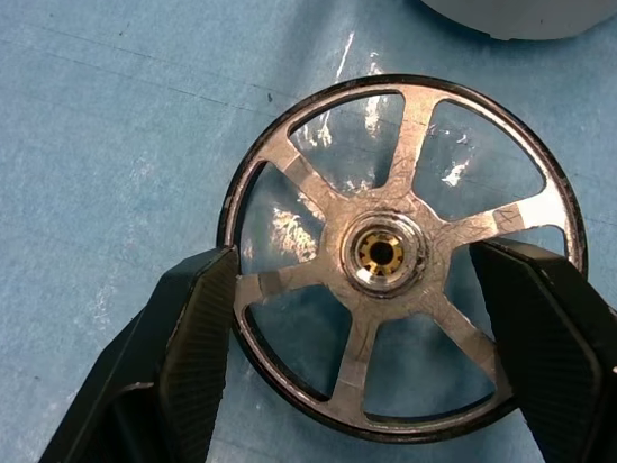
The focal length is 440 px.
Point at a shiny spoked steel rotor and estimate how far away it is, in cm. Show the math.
Pixel: (388, 246)
Edges: (309, 414), (478, 94)
Apparent size = √((478 - 309)² + (414 - 94)²) = 362 px
Real size ≈ 8.6 cm
Depth = focal length × real size / apparent size = 440 × 8.6 / 362 = 10.5 cm
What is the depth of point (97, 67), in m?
0.14
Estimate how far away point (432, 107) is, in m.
0.11
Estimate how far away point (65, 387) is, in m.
0.12
